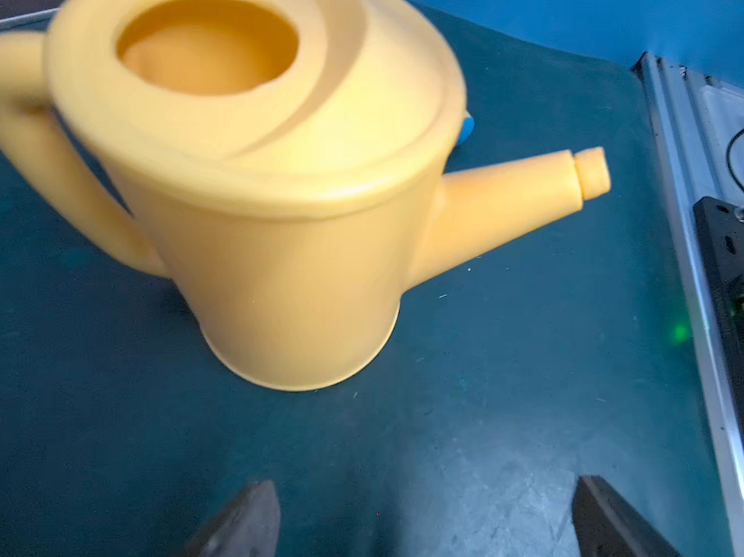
Q1. Sideways, where's the small yellow watering can at 268,196 compared to the fingertips (cm)? Tell me briefly. Answer "unknown" if you can't see it.
A1. 3.0 cm to the left, roughly.

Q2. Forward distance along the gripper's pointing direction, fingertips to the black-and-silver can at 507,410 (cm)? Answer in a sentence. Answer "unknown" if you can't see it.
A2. unknown

